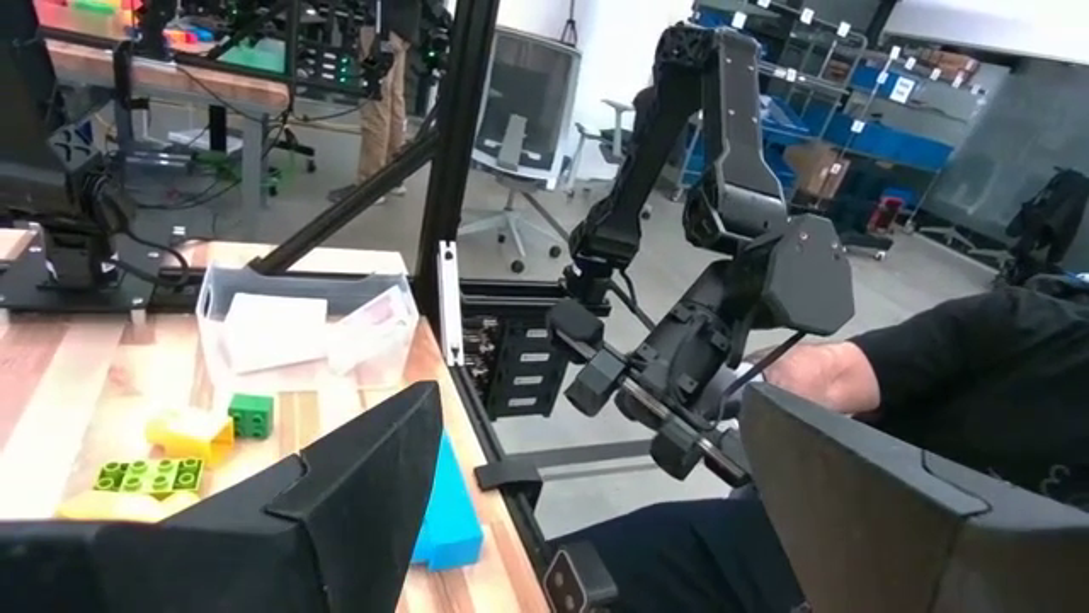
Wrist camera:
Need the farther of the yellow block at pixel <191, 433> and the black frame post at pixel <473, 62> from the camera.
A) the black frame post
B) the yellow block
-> A
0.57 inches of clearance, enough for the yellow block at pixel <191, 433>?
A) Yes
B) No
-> B
